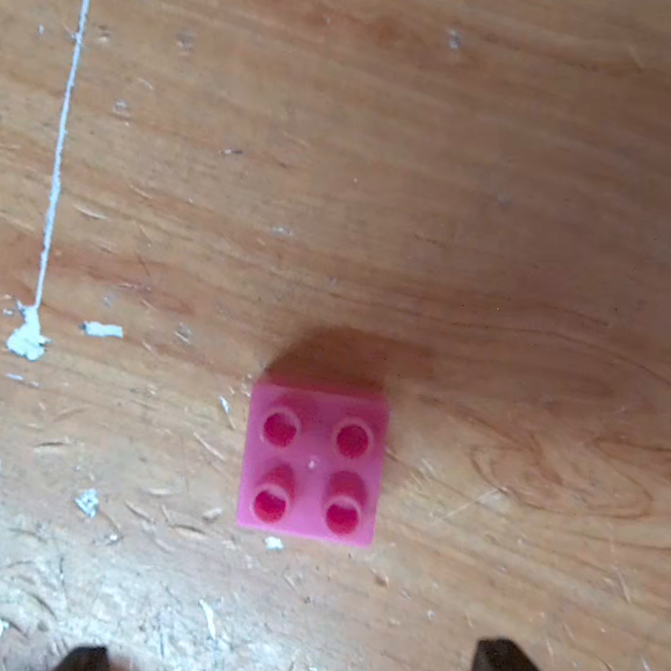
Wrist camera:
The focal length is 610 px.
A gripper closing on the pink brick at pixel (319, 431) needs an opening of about 3.1 cm.
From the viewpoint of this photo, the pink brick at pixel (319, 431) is 13.9 cm away.
